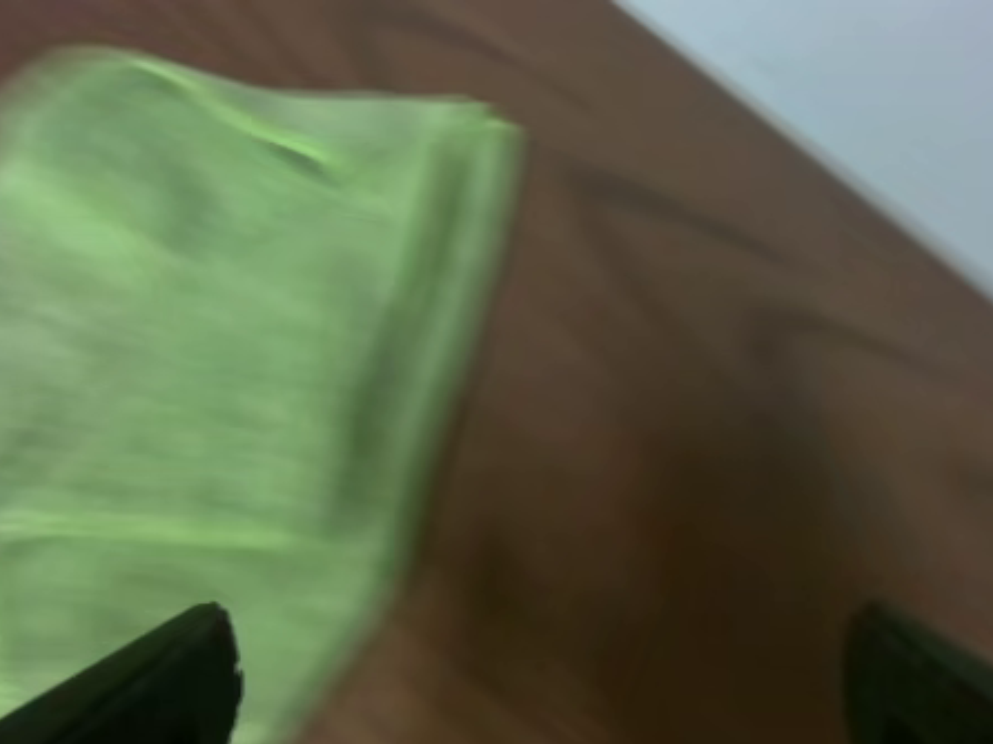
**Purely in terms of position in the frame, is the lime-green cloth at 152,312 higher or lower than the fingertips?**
higher

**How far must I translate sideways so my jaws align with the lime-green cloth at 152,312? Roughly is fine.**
left: 11 cm

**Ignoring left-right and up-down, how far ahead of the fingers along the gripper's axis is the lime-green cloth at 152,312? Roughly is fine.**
roughly 13 cm

